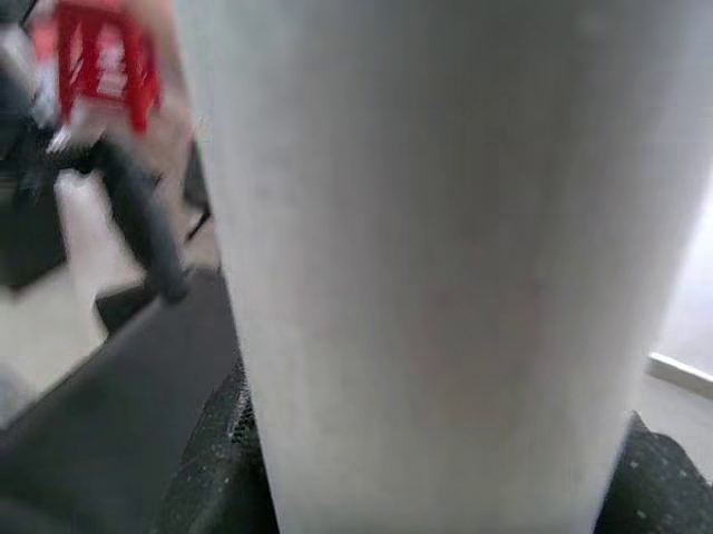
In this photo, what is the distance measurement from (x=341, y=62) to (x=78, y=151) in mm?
184

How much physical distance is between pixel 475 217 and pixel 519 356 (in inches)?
0.67

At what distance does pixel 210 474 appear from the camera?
57 millimetres

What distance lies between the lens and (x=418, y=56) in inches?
1.41

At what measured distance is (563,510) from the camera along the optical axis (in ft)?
0.188

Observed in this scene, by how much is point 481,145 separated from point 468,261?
0.036 ft

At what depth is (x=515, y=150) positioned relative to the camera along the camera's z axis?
0.039 m

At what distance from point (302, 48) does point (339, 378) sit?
0.034m

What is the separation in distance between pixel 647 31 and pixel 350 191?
0.028 m

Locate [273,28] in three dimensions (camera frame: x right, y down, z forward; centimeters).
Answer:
(-0.7, -2.0, 3.8)

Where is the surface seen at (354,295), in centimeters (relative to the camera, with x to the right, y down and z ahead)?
(0.0, 0.3, 4.7)

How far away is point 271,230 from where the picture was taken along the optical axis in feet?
0.158

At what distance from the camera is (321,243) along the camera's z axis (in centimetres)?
4.6

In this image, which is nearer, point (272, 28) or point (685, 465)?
point (272, 28)

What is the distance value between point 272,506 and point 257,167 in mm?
46

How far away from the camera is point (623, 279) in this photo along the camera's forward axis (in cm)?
4.7

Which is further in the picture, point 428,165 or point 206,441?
point 206,441

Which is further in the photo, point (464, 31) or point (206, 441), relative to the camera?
point (206, 441)

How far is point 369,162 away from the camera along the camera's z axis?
4.1 centimetres

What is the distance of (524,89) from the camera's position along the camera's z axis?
0.122ft

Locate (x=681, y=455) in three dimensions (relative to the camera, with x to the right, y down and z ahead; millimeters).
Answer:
(46, 27, 63)
